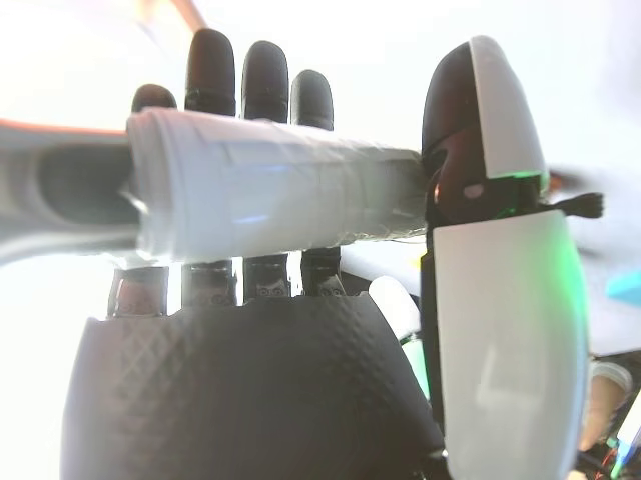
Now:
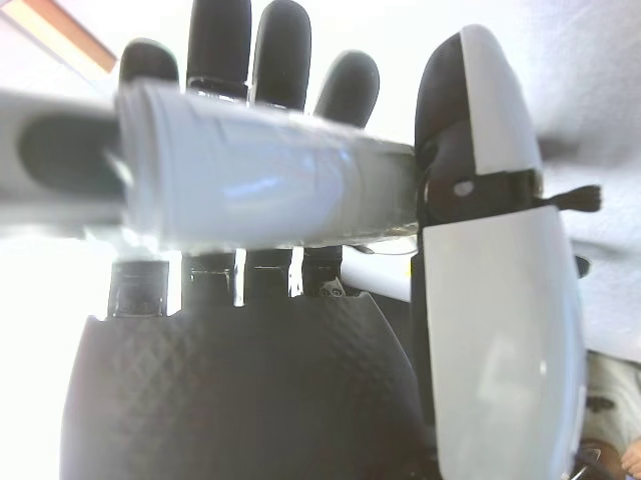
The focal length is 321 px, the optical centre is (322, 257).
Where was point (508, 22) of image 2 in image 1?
[576, 97]
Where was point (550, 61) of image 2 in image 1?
[594, 126]
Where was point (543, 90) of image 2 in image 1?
[582, 143]
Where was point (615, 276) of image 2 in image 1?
[587, 281]
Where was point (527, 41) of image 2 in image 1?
[584, 111]
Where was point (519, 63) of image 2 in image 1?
[573, 123]
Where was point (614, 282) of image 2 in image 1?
[585, 285]
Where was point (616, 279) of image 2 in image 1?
[588, 283]
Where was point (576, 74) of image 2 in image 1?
[608, 138]
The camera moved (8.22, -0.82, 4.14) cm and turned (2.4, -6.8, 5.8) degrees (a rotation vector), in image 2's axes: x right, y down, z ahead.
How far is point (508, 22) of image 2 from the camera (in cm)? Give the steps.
In image 1: (576, 97)
Lens distortion: too large to triangulate
Depth ~ 11.6 cm
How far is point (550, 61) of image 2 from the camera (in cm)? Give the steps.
In image 1: (594, 126)
Lens distortion: too large to triangulate
Depth ~ 12.3 cm
